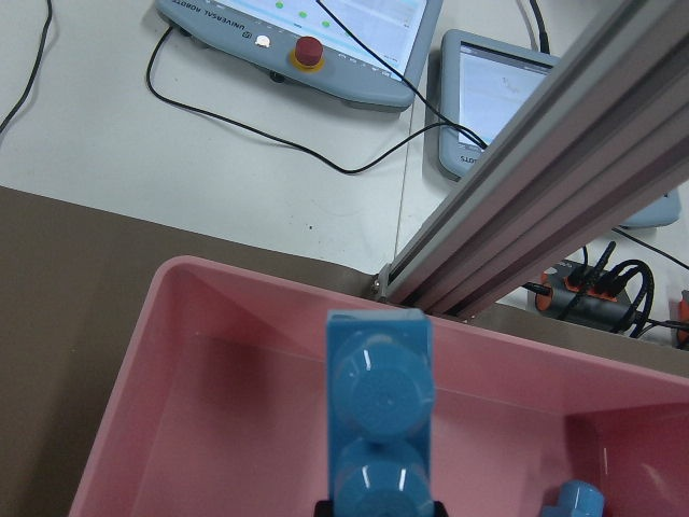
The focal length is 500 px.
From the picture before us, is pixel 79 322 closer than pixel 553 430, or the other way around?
pixel 79 322

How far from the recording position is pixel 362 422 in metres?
0.126

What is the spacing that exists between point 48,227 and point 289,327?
17.9 cm

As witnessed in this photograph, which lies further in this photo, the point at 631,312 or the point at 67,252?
the point at 631,312

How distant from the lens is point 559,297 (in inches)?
19.61

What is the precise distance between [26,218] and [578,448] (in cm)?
41.3

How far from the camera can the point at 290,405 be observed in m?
0.322

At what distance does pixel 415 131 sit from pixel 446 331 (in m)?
0.369

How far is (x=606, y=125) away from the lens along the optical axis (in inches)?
6.82

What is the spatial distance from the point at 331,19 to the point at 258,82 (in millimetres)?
115

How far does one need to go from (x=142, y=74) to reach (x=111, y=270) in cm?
28.8

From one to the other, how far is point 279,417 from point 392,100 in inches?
14.89

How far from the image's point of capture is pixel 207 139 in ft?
1.689

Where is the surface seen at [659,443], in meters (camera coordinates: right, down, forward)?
(0.200, 0.115, 0.316)

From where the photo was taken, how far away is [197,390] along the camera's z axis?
312 mm

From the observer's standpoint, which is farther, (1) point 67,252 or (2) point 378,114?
(2) point 378,114

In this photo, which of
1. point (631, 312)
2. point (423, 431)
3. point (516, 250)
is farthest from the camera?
point (631, 312)

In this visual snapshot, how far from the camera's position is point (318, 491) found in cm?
30.4

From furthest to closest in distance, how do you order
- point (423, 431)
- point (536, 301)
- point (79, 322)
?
1. point (536, 301)
2. point (79, 322)
3. point (423, 431)

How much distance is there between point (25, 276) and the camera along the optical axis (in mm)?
317

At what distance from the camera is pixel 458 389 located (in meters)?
0.348

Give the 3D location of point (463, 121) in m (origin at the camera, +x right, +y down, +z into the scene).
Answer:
(0.134, -0.159, 0.568)

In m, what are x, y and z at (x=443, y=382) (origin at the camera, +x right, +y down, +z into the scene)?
(0.067, 0.083, 0.341)
